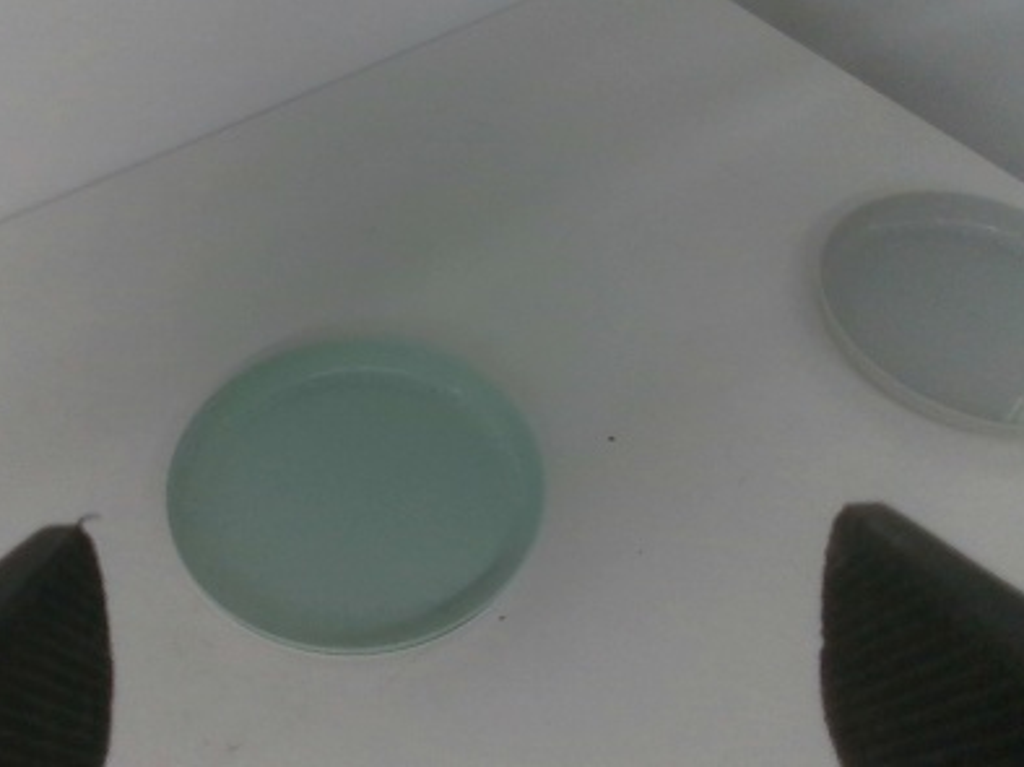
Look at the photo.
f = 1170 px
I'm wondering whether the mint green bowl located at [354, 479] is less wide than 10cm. no
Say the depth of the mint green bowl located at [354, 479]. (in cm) 59.5cm
